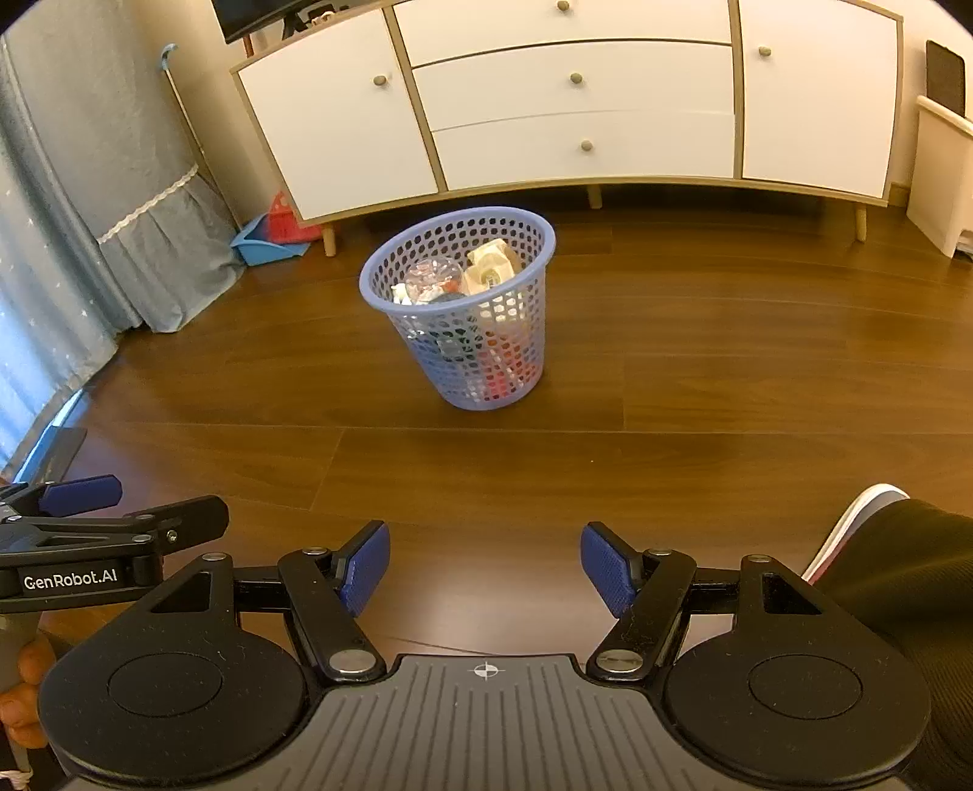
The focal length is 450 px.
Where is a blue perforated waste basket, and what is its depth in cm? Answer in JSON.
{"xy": [376, 276], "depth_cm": 58.1}
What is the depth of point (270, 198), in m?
1.202
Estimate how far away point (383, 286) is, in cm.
59.4
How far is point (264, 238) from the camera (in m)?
1.220
